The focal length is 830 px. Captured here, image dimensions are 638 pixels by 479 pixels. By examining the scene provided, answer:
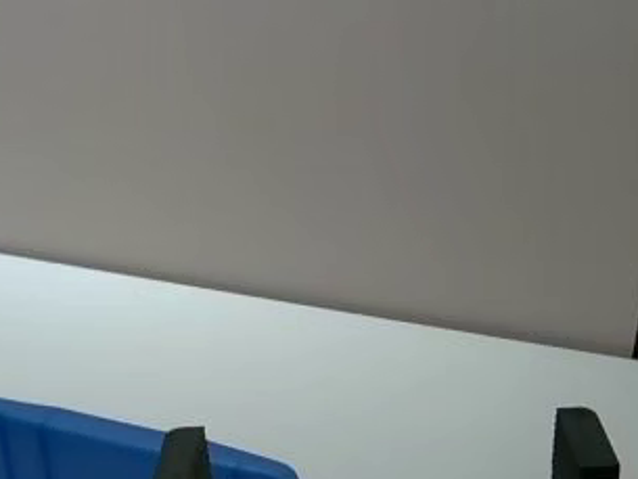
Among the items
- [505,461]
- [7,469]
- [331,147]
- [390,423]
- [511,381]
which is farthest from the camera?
[331,147]

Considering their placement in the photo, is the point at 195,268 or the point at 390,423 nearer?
the point at 390,423

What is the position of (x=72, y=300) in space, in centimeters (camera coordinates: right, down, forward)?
(-18.5, 4.6, 63.0)

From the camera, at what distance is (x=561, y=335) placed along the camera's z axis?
569 mm

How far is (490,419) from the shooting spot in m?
0.497

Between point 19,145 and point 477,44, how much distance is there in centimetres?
37.2

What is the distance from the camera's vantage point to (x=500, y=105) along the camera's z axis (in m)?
0.524

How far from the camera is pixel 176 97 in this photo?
60.3cm

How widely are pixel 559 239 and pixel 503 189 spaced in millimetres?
51

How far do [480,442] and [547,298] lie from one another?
0.132 m

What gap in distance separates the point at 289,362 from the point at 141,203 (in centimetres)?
18.8

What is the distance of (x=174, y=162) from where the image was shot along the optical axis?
2.050 ft

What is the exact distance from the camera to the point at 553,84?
507mm

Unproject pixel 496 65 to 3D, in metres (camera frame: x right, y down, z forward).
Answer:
(0.113, -0.110, 0.515)

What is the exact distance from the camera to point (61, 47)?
0.617 metres

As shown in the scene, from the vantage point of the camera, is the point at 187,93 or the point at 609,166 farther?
the point at 187,93

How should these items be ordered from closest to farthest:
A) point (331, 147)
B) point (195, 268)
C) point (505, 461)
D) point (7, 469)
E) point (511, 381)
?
point (7, 469) → point (505, 461) → point (511, 381) → point (331, 147) → point (195, 268)

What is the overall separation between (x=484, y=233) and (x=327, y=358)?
0.449ft

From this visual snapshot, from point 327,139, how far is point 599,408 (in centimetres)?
25.3

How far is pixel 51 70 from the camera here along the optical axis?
62.8 cm

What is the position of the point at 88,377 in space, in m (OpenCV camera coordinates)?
(-0.148, 0.089, 0.539)

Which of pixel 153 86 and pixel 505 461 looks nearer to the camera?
pixel 505 461

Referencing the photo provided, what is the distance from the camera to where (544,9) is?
1.615ft
